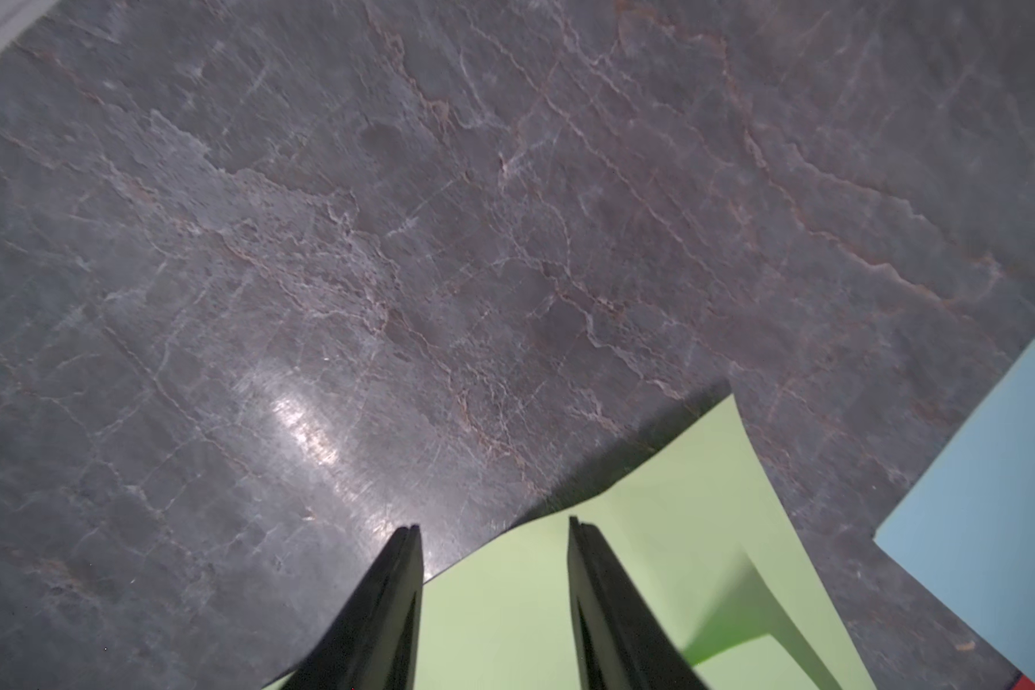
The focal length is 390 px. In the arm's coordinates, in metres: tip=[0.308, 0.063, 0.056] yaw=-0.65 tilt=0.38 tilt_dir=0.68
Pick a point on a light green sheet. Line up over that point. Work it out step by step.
Light green sheet: at (692, 521)
Going straight down, the gripper lands at: (476, 469)
Error right in the picture ≈ 0.082 m
Error up in the picture ≈ -0.022 m
Picture right, in the arm's axes = (cos(yaw), sin(yaw)) = (cos(-0.65), sin(-0.65)) = (0.796, -0.605)
Picture up, in the arm's axes = (-sin(yaw), cos(yaw)) = (0.605, 0.796)
Move = error right × picture right + error up × picture up = 0.082 × (0.796, -0.605) + (-0.022) × (0.605, 0.796) = (0.052, -0.067) m
Target = tip + move = (0.308, 0.063) + (0.052, -0.067) = (0.360, -0.004) m
Length of the move = √(0.052² + (-0.067)²) = 0.085 m
Lined up before the move (within 0.02 m)? 0.085 ≥ 0.02, so no
